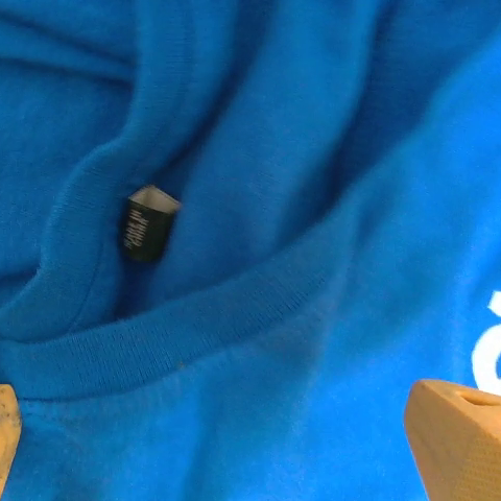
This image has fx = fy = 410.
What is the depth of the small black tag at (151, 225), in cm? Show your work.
True size ~ 1.2 cm
Endpoints: (124, 216), (169, 232)
Size in pixels = sqrt((169 - 124)**2 + (232 - 216)**2) = 48 px
Depth = focal length * true size / size in pixels = 410 * 1.2 / 48 = 10.2 cm
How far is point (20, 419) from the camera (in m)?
0.096
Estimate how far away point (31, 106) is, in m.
0.104
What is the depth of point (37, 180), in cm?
10.7
